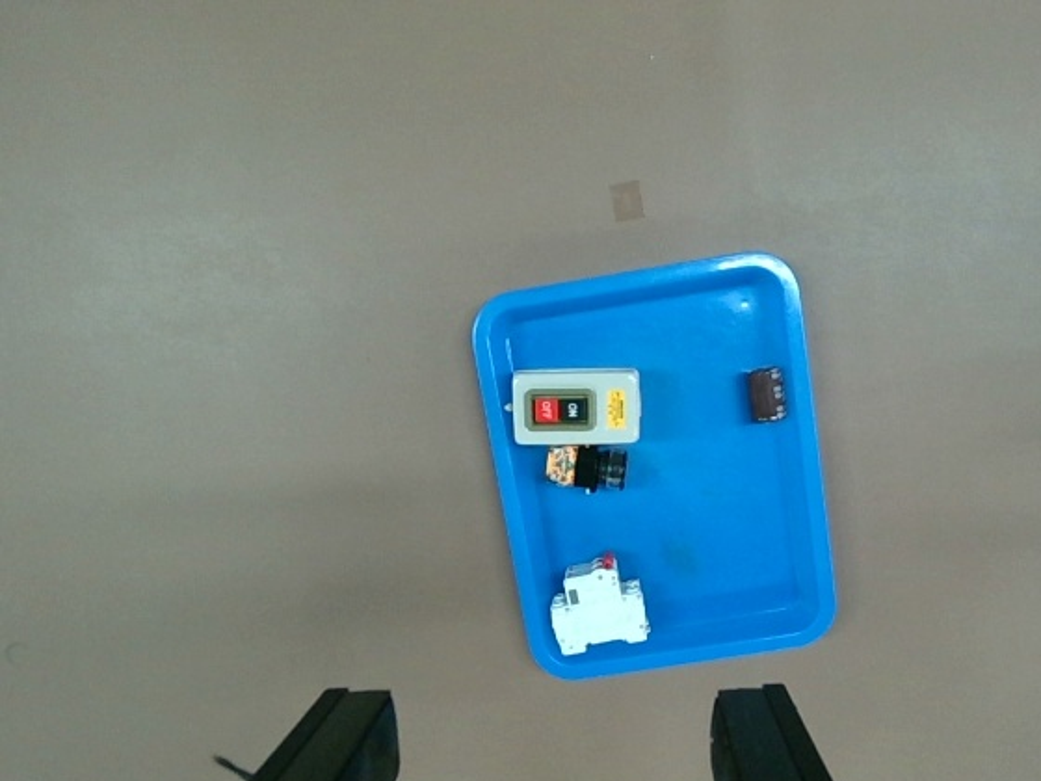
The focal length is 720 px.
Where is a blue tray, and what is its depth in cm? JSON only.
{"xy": [716, 521], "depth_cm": 62.5}
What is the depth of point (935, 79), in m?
0.564
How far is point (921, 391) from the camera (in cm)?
60.5
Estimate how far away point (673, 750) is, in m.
0.663
